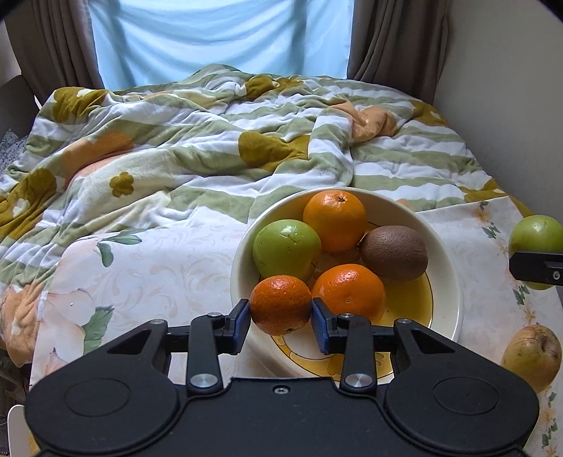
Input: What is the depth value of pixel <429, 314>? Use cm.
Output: around 19.7 cm
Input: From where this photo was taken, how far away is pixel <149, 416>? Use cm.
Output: around 4.4 cm
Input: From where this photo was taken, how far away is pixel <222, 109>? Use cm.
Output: around 76.1 cm
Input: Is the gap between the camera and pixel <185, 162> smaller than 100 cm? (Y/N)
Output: Y
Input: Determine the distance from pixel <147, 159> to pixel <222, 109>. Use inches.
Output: around 13.8 in
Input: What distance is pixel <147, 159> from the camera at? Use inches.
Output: around 21.2 in
